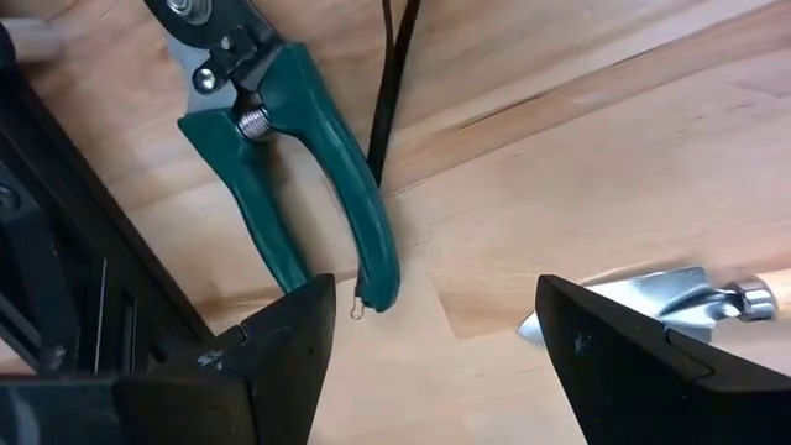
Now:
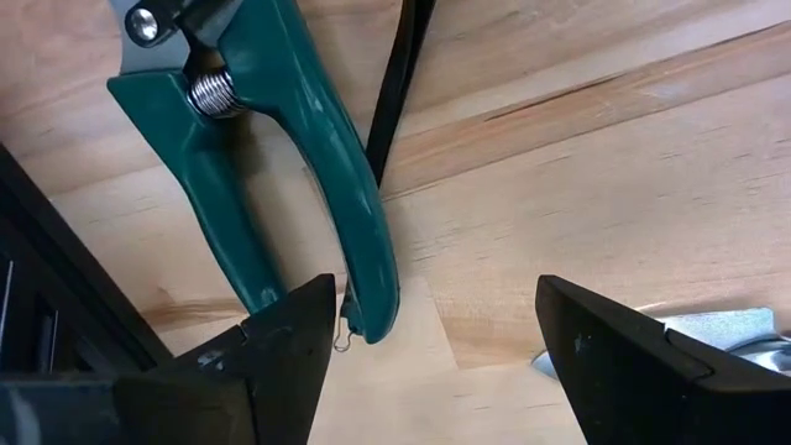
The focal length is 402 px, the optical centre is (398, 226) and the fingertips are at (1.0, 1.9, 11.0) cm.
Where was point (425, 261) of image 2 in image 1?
[422, 244]
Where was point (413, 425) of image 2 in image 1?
[420, 393]
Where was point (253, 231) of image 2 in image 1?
[286, 229]
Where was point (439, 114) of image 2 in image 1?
[420, 127]
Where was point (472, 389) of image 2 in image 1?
[469, 359]
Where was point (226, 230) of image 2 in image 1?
[266, 229]
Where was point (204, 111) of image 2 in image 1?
[248, 137]
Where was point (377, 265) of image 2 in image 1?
[382, 252]
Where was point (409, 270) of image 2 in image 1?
[409, 253]
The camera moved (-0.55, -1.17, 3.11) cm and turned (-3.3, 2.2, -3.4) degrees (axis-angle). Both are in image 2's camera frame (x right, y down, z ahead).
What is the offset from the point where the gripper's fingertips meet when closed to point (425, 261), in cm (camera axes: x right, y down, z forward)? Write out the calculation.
Match in image 1: (422, 244)
Lens distortion: small
Corrected for the turn = (422, 244) rotated by (3.3, -2.2, 3.4) degrees = (406, 222)
Disparity in y = 222 - 261 = -39 px
Pixels from centre = 222 - 226 = -4 px
Depth = (focal length * move down - pixels from centre * move ahead) / disparity = (402 * (-1.17) - (-4) * 3.11) / (-39) = (-470.34 - (-12.44)) / (-39) = -457.9 / (-39) = 11.7 cm
Right of the camera = (x - centre x) * depth / focal length = (425 - 398) * 11.7 / 402 = 0.8 cm
Down from the camera = (y - centre y) * depth / focal length = (261 - 226) * 11.7 / 402 = 1.0 cm
From the fingertips = (right, down, depth) - fingertips = (0.8, 1.0, 11.7) - (1.0, 1.9, 11.0) = (-0.2, -0.9, 0.7) cm
Between the fingers? maybe
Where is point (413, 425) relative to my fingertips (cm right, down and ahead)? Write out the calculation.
Match in image 1: (420, 393)
Lens distortion: small
Corrected for the turn = (420, 393) rotated by (3.3, -2.2, 3.4) degrees = (395, 367)
Disparity in y = 367 - 425 = -58 px
Pixels from centre = 367 - 226 = 141 px
Depth = (focal length * move down - pixels from centre * move ahead) / disparity = (402 * (-1.17) - 141 * 3.11) / (-58) = (-470.34 - 438.51) / (-58) = -908.85 / (-58) = 15.7 cm
Right of the camera = (x - centre x) * depth / focal length = (413 - 398) * 15.7 / 402 = 0.6 cm
Down from the camera = (y - centre y) * depth / focal length = (425 - 226) * 15.7 / 402 = 7.8 cm
From the fingertips = (right, down, depth) - fingertips = (0.6, 7.8, 15.7) - (1.0, 1.9, 11.0) = (-0.4, 5.9, 4.7) cm
Between the fingers? no
